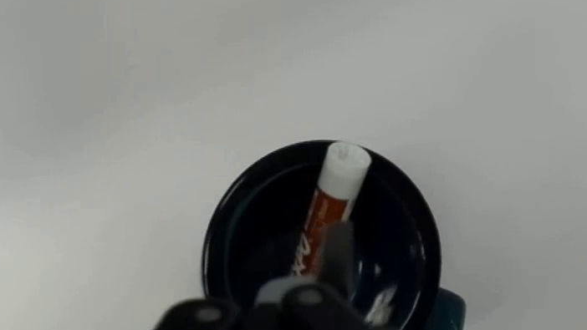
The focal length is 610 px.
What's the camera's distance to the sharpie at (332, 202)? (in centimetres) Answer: approx. 26.0 cm
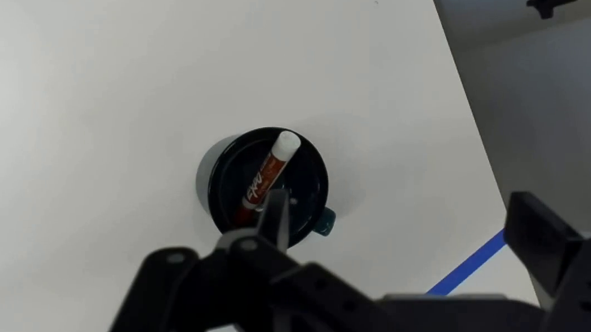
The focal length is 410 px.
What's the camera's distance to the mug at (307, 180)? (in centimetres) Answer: approx. 35.6 cm
